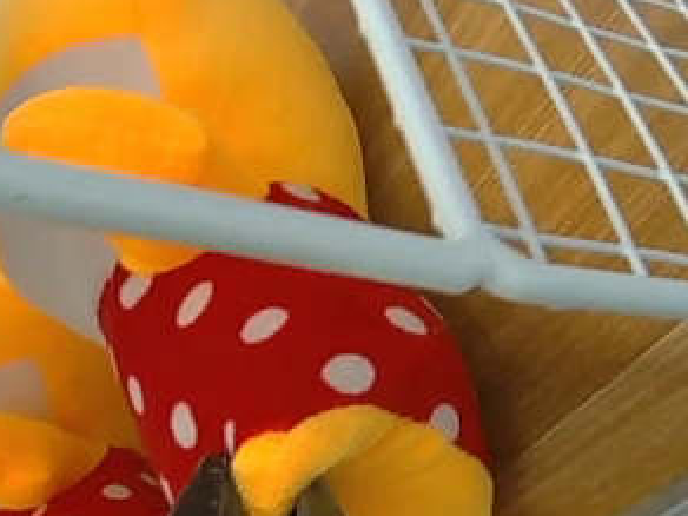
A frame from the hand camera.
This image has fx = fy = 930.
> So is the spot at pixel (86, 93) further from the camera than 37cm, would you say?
No
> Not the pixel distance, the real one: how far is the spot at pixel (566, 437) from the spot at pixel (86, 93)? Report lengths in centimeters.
10.0
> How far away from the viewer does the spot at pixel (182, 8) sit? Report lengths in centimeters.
17.9
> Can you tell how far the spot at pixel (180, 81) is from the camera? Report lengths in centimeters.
17.3
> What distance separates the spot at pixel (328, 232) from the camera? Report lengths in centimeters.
7.2
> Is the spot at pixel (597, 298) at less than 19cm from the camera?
Yes
